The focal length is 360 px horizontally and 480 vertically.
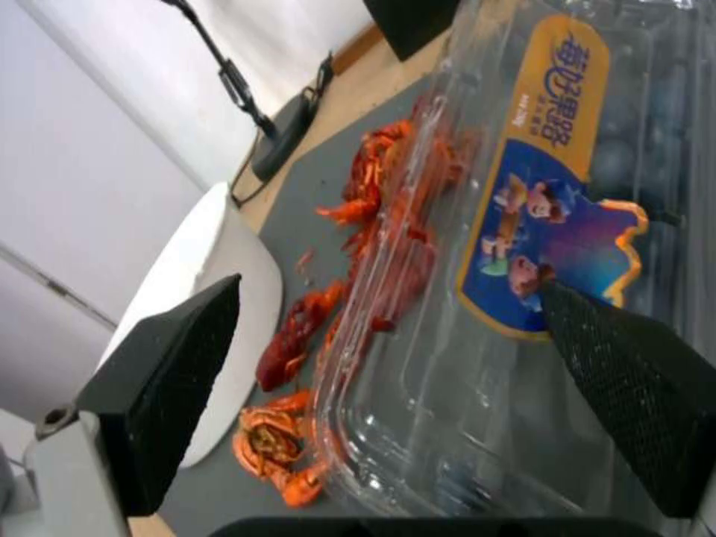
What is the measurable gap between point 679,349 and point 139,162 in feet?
4.144

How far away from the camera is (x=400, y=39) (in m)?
0.436

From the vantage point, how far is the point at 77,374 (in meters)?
1.005

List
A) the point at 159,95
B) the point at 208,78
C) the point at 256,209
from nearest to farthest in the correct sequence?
1. the point at 256,209
2. the point at 208,78
3. the point at 159,95

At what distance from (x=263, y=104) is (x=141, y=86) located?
1.215 feet

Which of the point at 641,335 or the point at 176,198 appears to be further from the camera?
the point at 176,198

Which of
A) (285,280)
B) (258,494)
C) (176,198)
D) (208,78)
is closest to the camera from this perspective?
(258,494)

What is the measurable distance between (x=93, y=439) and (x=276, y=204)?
485 mm

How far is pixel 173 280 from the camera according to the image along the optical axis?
42.4 cm

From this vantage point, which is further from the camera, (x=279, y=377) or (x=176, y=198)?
(x=176, y=198)

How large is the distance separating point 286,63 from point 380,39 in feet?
0.760

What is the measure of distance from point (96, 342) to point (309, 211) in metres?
0.914

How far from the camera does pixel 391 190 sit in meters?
0.272

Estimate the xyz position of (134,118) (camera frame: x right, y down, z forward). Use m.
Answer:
(-0.663, -0.331, 1.065)

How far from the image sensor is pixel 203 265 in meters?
0.294

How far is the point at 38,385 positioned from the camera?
964 mm

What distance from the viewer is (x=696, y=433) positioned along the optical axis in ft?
0.220

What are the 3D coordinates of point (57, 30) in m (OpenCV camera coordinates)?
(-0.783, -0.462, 0.935)

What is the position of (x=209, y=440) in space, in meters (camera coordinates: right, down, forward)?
(-0.133, 0.116, 0.321)

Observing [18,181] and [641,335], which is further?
[18,181]

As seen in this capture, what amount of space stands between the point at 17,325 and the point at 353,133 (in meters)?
1.006

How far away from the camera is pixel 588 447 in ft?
0.458

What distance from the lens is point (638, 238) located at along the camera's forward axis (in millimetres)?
147
